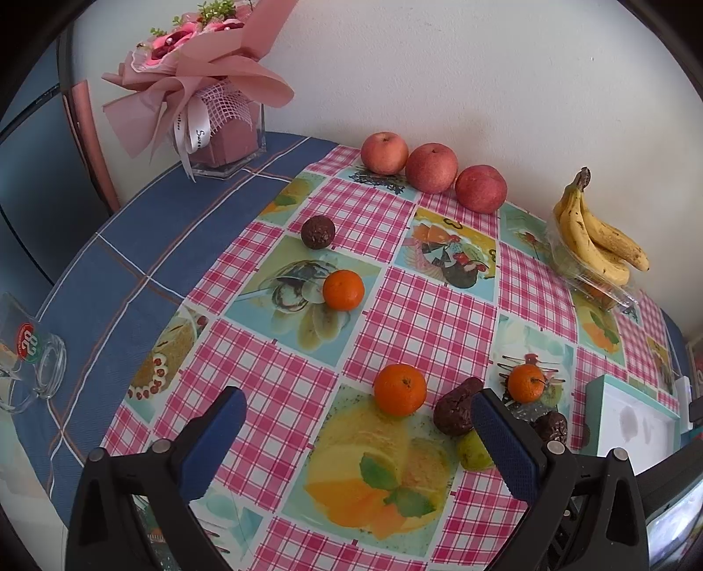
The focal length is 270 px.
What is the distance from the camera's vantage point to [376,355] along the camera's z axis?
0.221 m

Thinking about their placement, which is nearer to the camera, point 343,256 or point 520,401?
point 520,401

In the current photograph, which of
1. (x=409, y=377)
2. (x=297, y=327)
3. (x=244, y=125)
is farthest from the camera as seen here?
(x=244, y=125)

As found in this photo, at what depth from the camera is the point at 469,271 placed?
275mm

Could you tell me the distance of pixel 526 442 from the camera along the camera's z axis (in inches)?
2.58

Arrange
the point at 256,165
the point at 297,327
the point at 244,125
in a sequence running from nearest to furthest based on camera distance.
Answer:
the point at 297,327 < the point at 244,125 < the point at 256,165

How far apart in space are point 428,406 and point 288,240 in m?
0.216

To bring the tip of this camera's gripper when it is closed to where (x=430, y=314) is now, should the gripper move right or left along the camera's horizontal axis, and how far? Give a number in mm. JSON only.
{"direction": "right", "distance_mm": 70}

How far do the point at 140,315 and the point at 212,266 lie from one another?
0.096 metres

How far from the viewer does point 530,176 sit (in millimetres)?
334

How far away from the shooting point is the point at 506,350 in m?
0.232

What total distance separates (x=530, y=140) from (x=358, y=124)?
11.44 inches

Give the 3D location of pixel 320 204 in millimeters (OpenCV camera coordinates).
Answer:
(-43, -129, 310)

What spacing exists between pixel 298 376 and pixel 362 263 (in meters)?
0.129

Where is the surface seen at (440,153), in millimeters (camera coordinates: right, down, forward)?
(116, -213, 312)

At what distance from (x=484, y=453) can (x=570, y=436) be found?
0.446 feet

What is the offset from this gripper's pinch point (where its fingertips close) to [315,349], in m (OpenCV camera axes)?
(-0.033, -0.002, 0.087)

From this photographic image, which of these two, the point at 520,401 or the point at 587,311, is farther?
the point at 587,311

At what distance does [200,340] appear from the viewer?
0.689ft

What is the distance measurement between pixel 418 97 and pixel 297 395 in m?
0.440

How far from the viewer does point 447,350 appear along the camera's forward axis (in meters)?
0.228

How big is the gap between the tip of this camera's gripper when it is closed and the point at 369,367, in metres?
0.086

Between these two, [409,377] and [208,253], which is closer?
[409,377]

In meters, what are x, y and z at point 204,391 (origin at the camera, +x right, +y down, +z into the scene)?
(-0.123, 0.067, 0.187)

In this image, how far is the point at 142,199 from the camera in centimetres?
31.5

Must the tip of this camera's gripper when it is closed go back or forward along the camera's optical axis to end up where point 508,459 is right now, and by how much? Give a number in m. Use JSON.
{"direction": "back", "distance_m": 0.060}

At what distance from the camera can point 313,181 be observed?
335 mm
